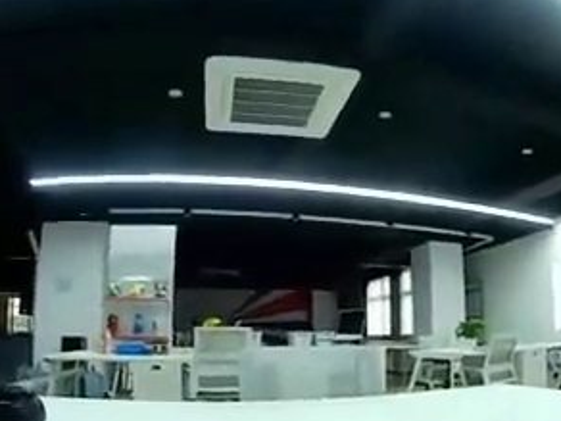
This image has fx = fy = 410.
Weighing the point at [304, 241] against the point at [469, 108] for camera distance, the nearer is the point at [469, 108].
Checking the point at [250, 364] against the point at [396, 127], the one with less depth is the point at [250, 364].
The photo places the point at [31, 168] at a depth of three hundred sixty-two centimetres.
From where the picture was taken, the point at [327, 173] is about four hundred eleven centimetres away.
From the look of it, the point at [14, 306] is four hundred sixty-two centimetres from the camera.
